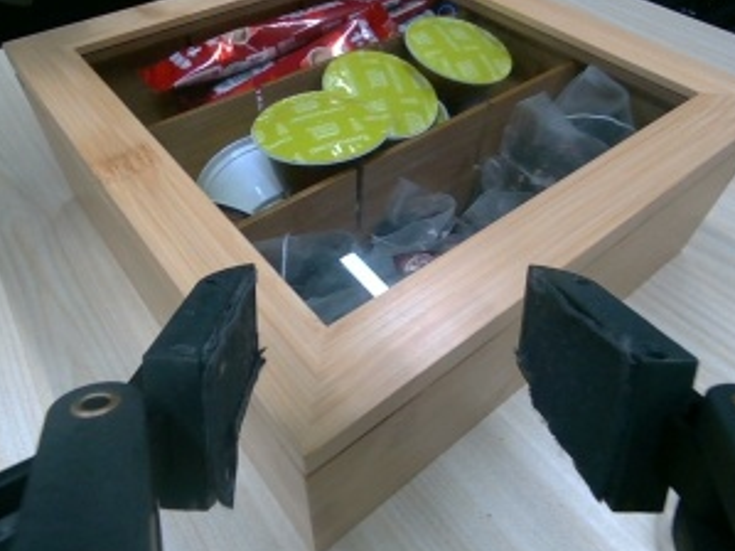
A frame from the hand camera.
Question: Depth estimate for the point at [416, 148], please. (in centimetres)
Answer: Approximately 20.8 cm.

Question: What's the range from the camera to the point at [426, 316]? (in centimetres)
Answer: 13.6 cm from the camera.

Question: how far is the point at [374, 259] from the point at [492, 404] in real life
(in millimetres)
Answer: Roughly 75 mm in a straight line.

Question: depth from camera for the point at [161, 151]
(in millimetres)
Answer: Approximately 176 mm.

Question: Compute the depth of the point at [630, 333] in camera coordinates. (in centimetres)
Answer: It's about 7.5 cm away.

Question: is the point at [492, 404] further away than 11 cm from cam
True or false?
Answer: True

